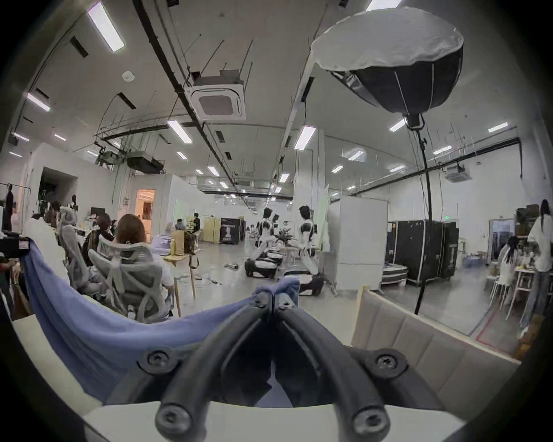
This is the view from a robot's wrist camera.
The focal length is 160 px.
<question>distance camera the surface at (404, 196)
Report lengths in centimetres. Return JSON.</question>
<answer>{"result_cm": 526.9}</answer>
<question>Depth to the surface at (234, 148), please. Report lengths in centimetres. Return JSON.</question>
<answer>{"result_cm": 659.5}</answer>
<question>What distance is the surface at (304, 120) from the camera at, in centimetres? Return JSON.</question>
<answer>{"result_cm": 480.3}</answer>
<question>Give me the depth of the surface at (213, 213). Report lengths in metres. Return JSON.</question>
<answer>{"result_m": 7.031}</answer>
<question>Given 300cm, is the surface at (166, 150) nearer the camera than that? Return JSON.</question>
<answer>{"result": false}</answer>
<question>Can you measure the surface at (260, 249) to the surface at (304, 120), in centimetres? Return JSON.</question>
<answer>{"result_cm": 439.7}</answer>
